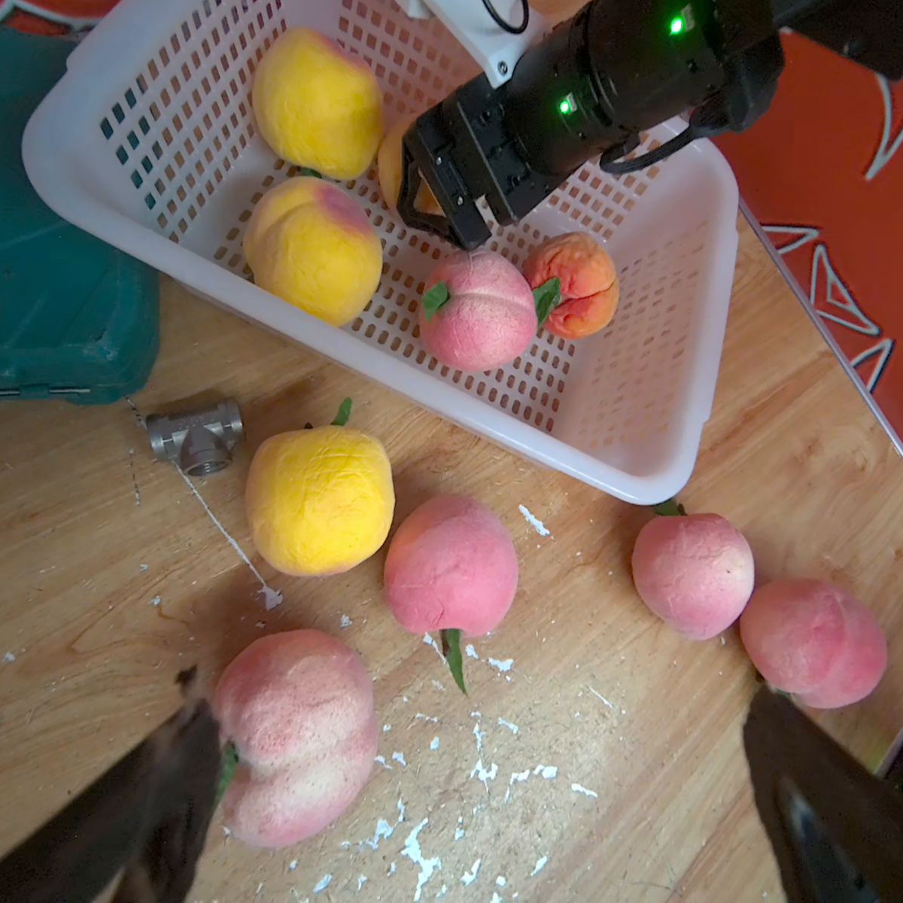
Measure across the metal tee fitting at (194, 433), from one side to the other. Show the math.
Real size ≈ 3.6 cm
Edge pixels: (190, 410), (203, 476)
Apparent size = sqrt((203 - 190)^2 + (476 - 410)^2) = 67 px
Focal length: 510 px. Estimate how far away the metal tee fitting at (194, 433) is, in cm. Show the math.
Depth = focal length * real size / apparent size = 510 * 3.6 / 67 = 27.4 cm
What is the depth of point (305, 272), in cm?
28.0
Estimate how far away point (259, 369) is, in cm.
32.8
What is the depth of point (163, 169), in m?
0.287
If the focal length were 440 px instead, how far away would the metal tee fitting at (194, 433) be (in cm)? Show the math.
Depth = focal length * real size / apparent size = 440 * 3.6 / 67 = 23.6 cm
